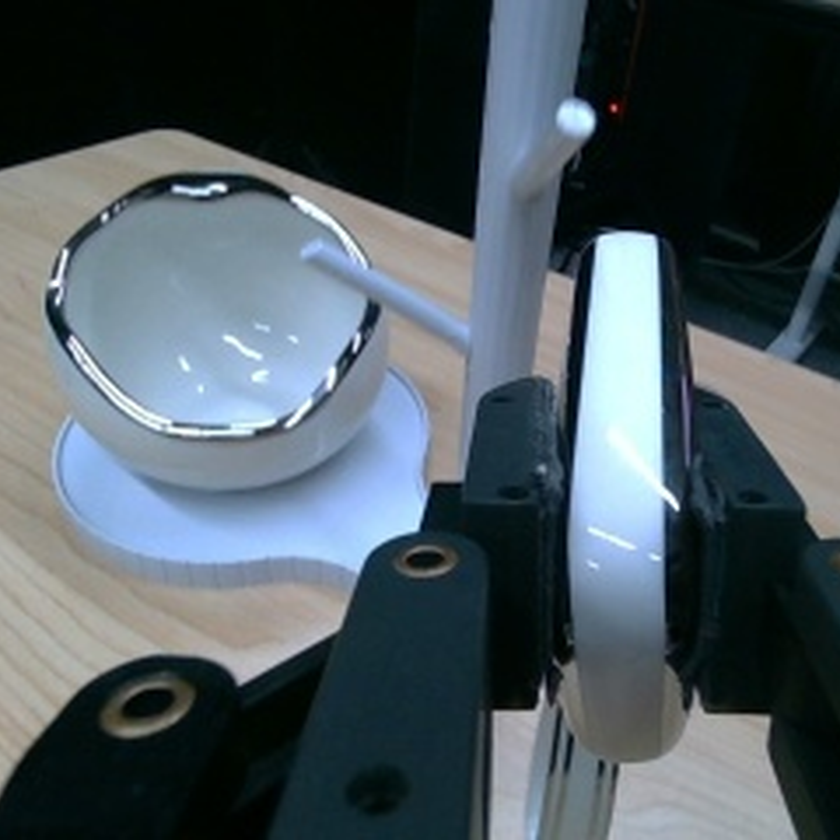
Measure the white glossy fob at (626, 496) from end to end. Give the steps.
Actual span ≈ 7.3 cm
Endpoints: (623, 761), (630, 236)
Apparent span = sqrt((630 - 623)^2 + (761 - 236)^2) = 525 px
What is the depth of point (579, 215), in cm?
194.7
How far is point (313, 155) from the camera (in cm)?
159.8
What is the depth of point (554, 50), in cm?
16.7
